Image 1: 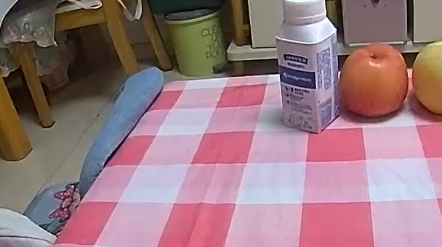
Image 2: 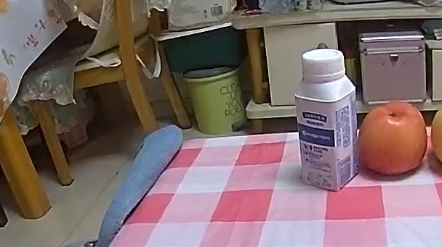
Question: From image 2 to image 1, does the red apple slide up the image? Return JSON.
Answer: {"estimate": "yes"}

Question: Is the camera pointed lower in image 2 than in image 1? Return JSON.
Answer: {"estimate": "no"}

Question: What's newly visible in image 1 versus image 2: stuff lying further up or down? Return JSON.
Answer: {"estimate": "down"}

